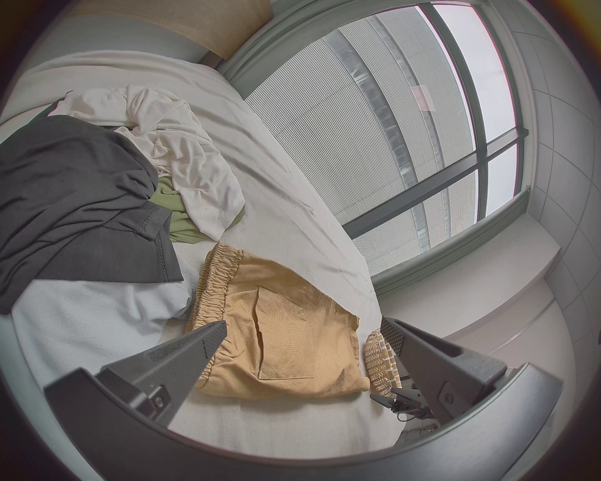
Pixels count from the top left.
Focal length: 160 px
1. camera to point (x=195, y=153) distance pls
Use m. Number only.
0.203
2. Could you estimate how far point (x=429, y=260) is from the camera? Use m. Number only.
1.493
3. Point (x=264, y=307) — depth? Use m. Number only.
0.208
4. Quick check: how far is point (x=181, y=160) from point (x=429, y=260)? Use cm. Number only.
209.1
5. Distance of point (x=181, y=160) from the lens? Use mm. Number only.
186
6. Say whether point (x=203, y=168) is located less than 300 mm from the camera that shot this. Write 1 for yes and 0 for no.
1
